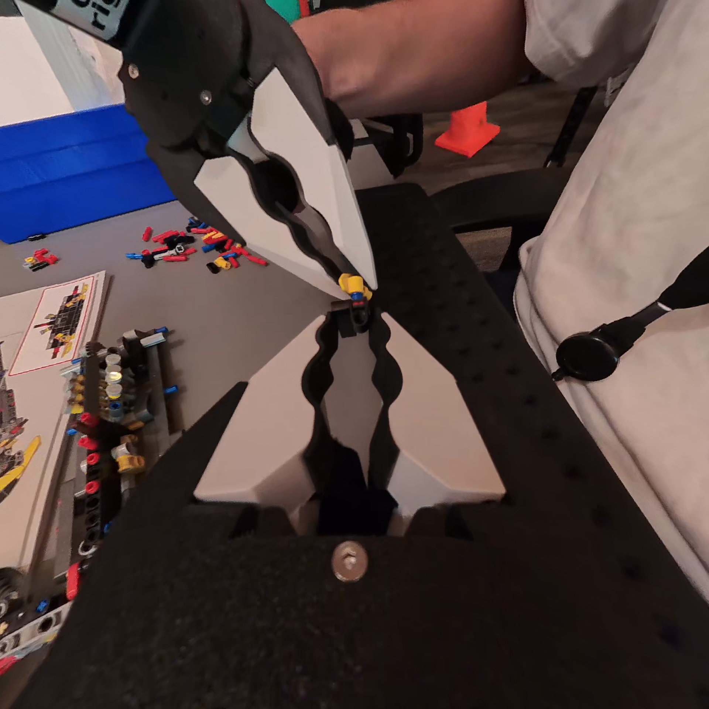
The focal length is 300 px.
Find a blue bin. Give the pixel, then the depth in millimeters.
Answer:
[76,173], 322 millimeters

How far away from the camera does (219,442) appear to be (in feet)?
0.247

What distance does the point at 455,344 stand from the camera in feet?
0.682

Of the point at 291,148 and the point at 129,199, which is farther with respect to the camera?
the point at 129,199

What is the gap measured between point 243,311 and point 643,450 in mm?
299

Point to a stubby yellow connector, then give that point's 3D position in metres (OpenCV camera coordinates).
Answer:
[351, 284], at (-0.001, -0.033, 0.140)

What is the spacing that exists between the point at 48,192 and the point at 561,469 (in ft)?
1.747

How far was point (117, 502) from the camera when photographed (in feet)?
0.529

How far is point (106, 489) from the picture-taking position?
0.516ft

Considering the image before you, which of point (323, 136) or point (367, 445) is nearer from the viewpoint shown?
point (323, 136)

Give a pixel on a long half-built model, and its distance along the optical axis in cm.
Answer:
[103, 422], 17.9 cm

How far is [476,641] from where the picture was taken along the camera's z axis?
0.041m

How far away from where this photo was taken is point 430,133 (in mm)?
2085

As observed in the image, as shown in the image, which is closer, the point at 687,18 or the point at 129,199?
the point at 687,18

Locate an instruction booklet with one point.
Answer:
(57, 322)

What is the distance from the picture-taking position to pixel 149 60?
138 millimetres

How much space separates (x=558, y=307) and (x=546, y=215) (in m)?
0.204

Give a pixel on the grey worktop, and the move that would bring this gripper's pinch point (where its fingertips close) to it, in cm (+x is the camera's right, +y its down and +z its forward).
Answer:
(230, 326), offset (-10.8, -1.0, 10.5)

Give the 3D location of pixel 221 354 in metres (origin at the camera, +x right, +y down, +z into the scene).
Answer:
(-0.108, 0.000, 0.241)

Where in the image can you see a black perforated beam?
(460, 307)

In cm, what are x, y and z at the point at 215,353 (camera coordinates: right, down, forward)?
(-11.2, 0.0, 24.1)

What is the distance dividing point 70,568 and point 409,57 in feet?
1.296

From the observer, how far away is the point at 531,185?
0.382 meters
